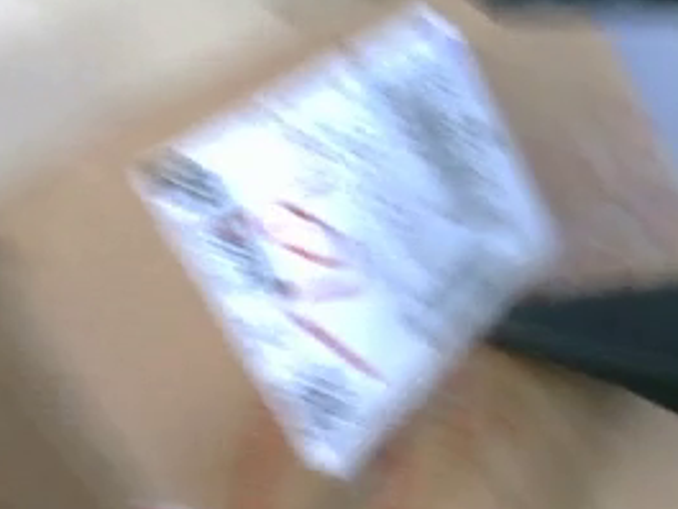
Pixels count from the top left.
The spot at pixel (671, 405) is how far from the camera? about 266 millimeters
Please verify whether the lens is less than 200 millimeters from the spot at pixel (541, 471). no
Is the separation between the spot at pixel (203, 377) and the camera under 300 millimeters? yes
